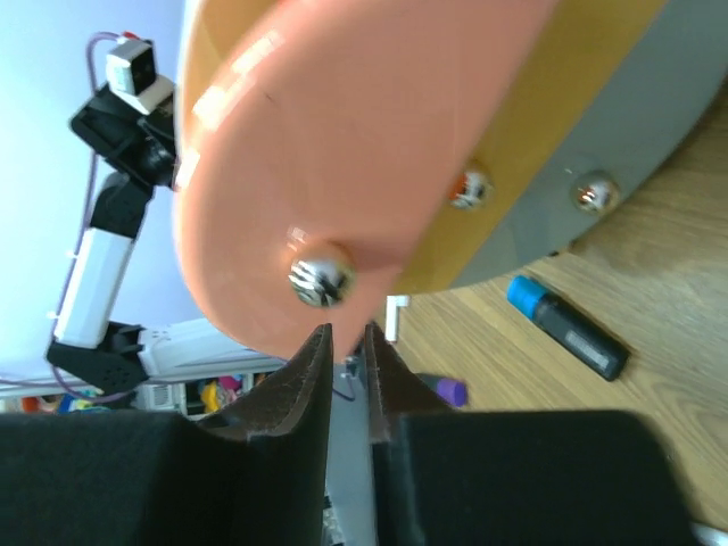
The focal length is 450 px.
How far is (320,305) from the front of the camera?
0.144 meters

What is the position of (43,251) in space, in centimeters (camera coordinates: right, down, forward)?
(-59.3, -4.3, 81.0)

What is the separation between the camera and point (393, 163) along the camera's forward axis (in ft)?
0.380

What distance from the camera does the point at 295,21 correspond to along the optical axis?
9.0cm

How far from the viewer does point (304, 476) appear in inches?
3.19

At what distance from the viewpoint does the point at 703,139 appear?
0.231 metres

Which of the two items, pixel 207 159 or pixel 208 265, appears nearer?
pixel 207 159

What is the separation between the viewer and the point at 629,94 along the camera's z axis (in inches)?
7.18

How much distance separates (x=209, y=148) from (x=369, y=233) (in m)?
0.050

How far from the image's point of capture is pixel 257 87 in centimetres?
9.7

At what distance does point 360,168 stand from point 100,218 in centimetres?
53.9

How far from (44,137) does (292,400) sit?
89.2 centimetres

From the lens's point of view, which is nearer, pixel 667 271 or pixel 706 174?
pixel 706 174

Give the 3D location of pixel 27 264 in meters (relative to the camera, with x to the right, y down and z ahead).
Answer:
(-0.620, -0.020, 0.807)

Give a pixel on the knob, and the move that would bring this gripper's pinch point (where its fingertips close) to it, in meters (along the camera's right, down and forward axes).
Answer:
[319,279], offset (-0.009, -0.018, -0.010)

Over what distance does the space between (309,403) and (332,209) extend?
0.057 meters

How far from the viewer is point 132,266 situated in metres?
0.883
